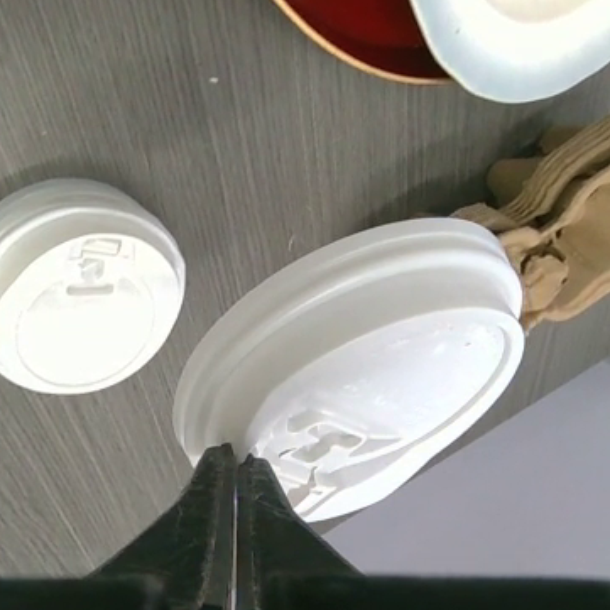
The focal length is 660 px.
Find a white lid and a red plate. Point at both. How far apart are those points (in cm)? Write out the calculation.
White lid: pixel (364, 359), depth ≈ 13.2 cm
Red plate: pixel (364, 21), depth ≈ 27.6 cm
Difference across the image ≈ 15.0 cm
Depth difference = 27.6 - 13.2 = 14.4 cm
Total distance = sqrt(difference across the image^2 + depth difference^2) = sqrt(15.0^2 + 14.4^2) = 20.8 cm
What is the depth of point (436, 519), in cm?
57.8
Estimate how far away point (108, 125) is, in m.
0.26
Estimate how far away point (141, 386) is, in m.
0.34
